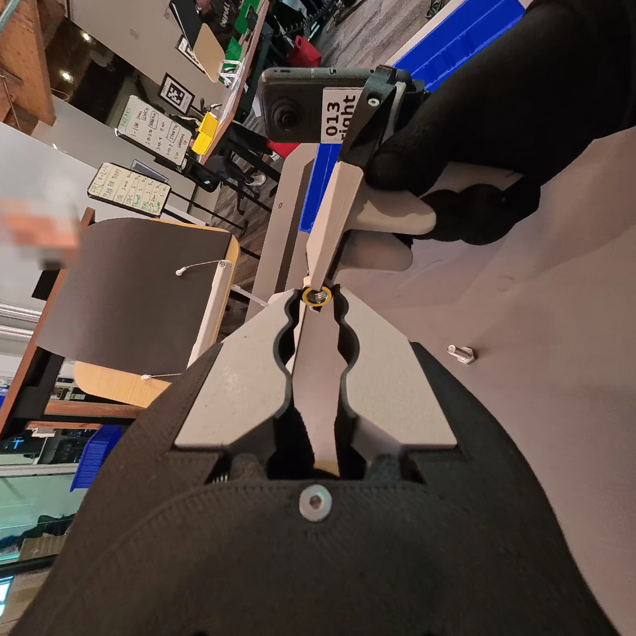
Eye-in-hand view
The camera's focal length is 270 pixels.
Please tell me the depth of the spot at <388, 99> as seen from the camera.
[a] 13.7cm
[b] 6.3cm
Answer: a
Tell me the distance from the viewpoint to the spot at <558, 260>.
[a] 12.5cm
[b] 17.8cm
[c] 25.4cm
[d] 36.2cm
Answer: c
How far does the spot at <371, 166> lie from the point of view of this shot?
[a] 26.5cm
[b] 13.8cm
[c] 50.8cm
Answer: b
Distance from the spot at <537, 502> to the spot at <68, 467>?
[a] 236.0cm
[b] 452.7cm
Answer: b
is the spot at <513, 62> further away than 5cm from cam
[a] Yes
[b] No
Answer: a
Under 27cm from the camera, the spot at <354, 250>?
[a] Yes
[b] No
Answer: a
